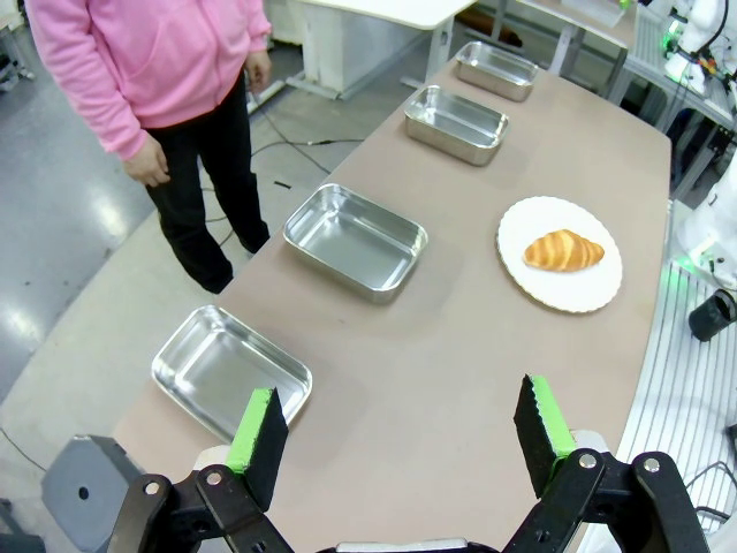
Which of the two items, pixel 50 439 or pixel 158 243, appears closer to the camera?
pixel 50 439

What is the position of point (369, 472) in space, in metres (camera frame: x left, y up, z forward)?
(-0.001, -0.227, 0.464)

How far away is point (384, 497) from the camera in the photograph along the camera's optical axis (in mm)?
449

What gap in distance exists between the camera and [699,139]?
181.9 centimetres

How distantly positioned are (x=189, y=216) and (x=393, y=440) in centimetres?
92.3

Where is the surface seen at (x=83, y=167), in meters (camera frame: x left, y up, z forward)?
(1.618, 0.653, 1.922)

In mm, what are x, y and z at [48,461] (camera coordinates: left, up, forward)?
(1263, -706, 1191)

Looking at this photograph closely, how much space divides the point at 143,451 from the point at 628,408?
673 millimetres

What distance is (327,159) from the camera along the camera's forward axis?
6.417 ft

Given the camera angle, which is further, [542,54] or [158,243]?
[542,54]

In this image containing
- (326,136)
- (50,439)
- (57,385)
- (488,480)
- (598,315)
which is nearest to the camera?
(488,480)

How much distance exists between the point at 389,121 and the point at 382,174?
149 millimetres

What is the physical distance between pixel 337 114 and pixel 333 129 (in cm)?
13.0

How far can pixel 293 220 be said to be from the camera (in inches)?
22.84

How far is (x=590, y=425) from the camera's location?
49.7 centimetres

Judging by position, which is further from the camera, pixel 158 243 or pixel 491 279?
pixel 158 243

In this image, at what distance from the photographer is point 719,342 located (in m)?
0.73

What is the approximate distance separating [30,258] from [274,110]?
154.1 cm

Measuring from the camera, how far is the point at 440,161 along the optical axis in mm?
733

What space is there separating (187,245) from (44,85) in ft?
9.46

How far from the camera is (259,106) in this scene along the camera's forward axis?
2147mm

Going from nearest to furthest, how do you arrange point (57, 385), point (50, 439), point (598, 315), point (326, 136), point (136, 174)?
point (598, 315)
point (136, 174)
point (50, 439)
point (57, 385)
point (326, 136)

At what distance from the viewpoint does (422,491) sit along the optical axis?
45.4 cm
